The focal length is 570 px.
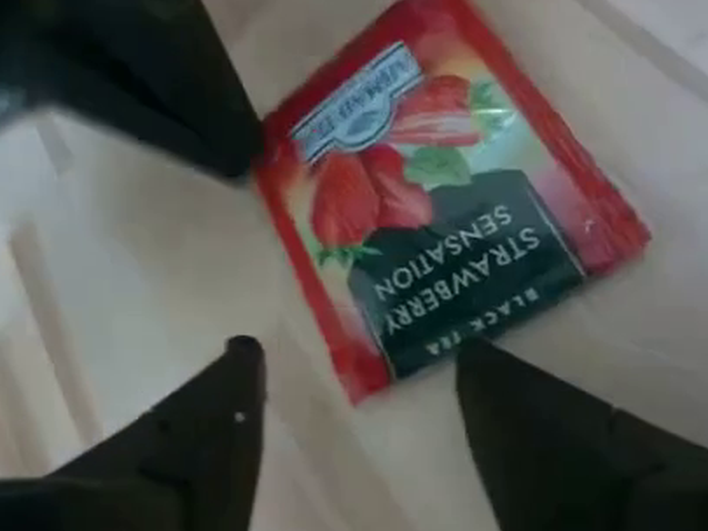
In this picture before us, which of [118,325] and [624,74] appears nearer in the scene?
[624,74]

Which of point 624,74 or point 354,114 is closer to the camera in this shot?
point 624,74

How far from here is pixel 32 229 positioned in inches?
7.56

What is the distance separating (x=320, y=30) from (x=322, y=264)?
0.060m

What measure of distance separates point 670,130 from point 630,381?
0.147 feet

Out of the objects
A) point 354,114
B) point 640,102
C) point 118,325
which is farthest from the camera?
point 118,325

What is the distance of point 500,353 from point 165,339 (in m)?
0.095

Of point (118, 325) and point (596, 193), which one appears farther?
point (118, 325)

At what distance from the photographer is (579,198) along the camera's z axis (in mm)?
109

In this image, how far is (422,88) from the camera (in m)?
0.126

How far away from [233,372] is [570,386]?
50 mm

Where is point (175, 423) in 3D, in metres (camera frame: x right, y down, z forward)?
(-0.022, 0.020, 0.069)

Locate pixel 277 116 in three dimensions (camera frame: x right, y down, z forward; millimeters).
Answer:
(-20, -38, 143)

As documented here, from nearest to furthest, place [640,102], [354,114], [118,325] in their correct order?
[640,102], [354,114], [118,325]

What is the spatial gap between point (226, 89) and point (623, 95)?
0.077 m

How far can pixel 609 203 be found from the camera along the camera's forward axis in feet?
0.348

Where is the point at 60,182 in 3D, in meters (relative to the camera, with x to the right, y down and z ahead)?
(-0.102, -0.029, 0.188)

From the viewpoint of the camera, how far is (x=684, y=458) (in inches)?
2.55

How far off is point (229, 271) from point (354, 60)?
2.41 inches

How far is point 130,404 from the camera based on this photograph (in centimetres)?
15.8

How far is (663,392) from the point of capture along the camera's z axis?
0.326 feet

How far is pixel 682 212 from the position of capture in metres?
0.101

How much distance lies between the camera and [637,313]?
0.103 meters
